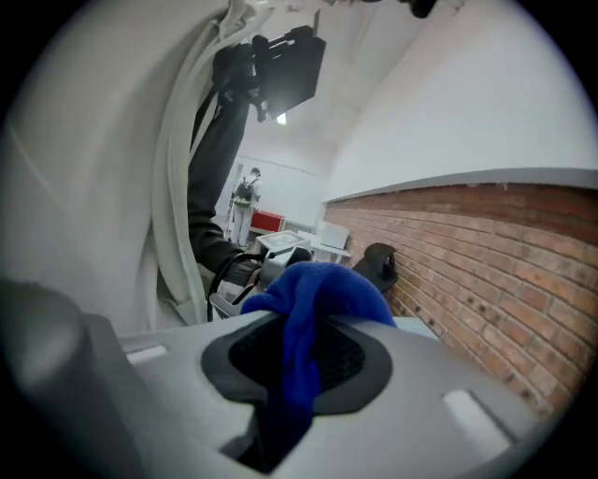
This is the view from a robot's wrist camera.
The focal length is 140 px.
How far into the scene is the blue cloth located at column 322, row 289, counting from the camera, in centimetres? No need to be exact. approx. 9 centimetres
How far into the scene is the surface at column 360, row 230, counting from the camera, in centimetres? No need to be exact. approx. 146 centimetres
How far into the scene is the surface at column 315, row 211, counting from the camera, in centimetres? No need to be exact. approx. 351 centimetres
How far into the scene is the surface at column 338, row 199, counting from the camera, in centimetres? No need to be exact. approx. 229 centimetres
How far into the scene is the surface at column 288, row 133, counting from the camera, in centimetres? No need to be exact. approx. 327 centimetres
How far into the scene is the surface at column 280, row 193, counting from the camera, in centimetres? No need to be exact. approx. 356 centimetres
